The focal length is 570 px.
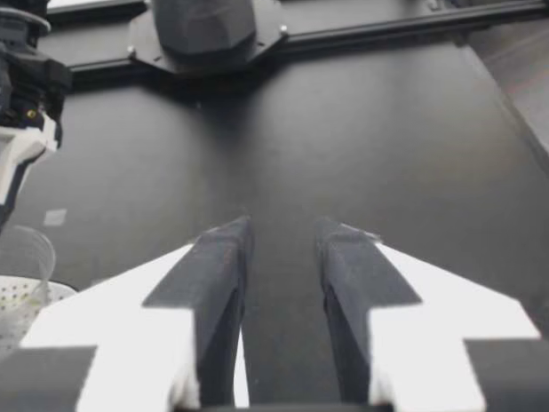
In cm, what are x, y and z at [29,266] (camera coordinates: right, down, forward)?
(-21.6, 5.4, 50.6)

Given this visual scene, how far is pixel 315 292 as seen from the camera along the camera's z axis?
1.510ft

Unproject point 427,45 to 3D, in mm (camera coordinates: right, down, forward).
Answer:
(190, -200, 698)

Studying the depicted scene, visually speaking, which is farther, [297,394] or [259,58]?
[259,58]

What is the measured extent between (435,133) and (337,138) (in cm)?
10.2

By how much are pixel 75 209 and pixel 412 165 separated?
12.95 inches

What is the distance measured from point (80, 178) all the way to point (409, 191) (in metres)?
0.33

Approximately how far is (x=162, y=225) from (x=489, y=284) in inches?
11.42

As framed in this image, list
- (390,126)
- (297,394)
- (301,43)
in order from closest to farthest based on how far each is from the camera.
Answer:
1. (297,394)
2. (390,126)
3. (301,43)

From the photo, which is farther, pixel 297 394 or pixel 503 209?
pixel 503 209

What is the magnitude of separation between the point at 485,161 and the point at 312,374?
279mm

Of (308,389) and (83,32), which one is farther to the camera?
(83,32)

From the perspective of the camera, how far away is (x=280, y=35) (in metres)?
0.70

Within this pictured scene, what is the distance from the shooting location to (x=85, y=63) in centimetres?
70.2

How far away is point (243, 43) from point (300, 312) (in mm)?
378

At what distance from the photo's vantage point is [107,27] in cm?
78.8

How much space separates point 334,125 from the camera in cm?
60.3

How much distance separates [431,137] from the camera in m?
0.58

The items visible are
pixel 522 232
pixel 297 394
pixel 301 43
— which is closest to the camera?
pixel 297 394

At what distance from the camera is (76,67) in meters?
0.70

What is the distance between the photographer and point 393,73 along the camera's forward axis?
0.66 m

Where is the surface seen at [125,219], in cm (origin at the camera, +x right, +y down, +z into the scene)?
(-13.9, 1.3, 53.4)

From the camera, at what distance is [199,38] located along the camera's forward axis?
669mm
